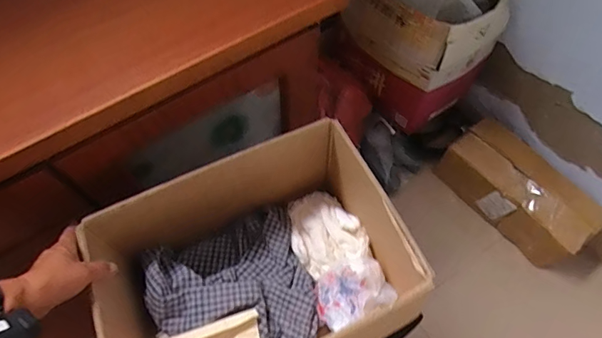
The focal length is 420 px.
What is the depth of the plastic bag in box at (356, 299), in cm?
64.9
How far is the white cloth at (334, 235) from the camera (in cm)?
70.5
